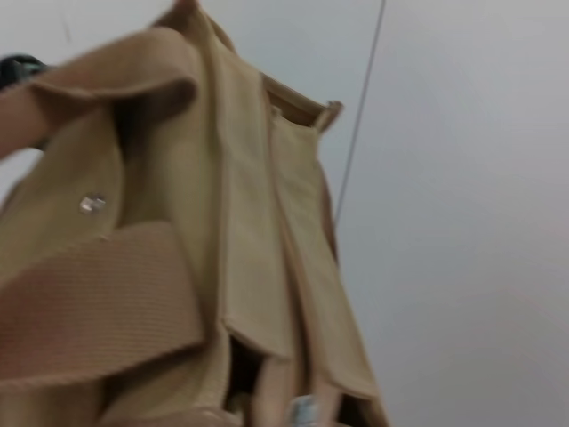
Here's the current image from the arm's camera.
Seen from the camera, the point at (391, 295) lies at a depth of 56 centimetres.
Of the two, the point at (403, 196) and the point at (516, 312), the one nearest the camera is the point at (516, 312).
The picture puts the point at (381, 226) at a depth of 59 centimetres.
The direct distance between the point at (391, 295) and the point at (497, 44) works out to 28 centimetres.
